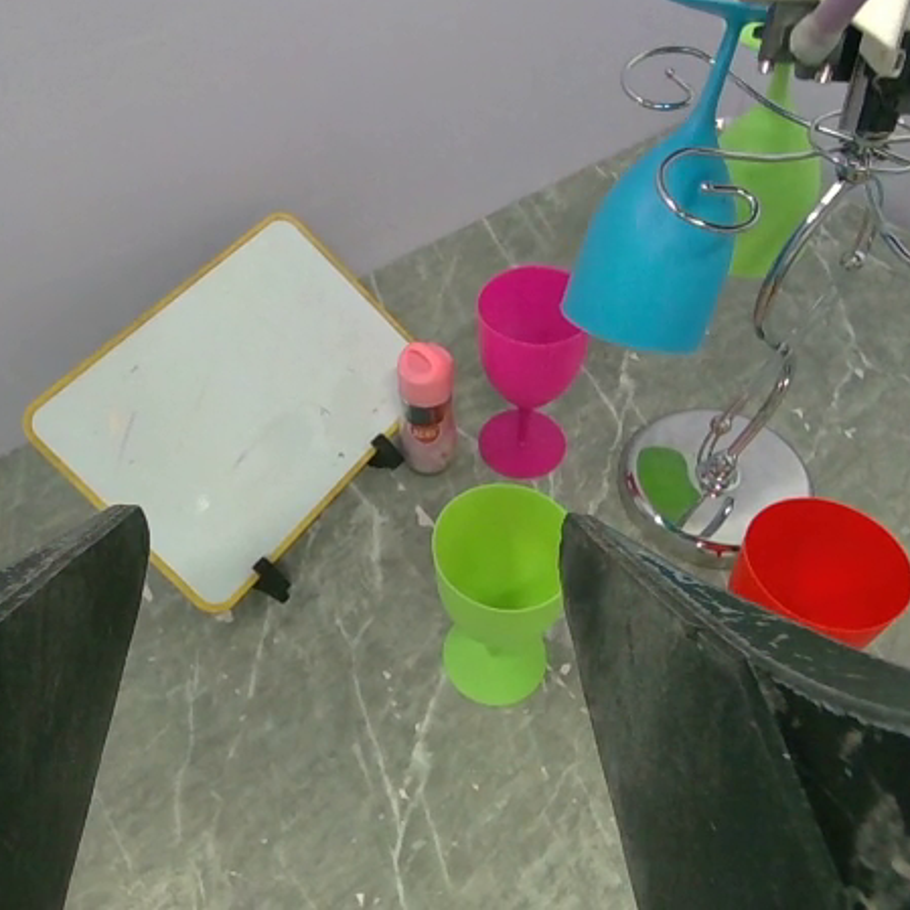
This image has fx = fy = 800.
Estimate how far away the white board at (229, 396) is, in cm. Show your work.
Physical size ≈ 20.6 cm
Opposite edges: (148, 315), (330, 497)
Size in pixels = √((330 − 148)² + (497 − 315)²) = 257 px
Distance from the camera = focal length × physical size ÷ size in pixels = 800 × 20.6 ÷ 257 = 64.1 cm
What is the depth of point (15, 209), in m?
0.605
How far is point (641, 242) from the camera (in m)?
0.404
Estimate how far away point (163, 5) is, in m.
0.564
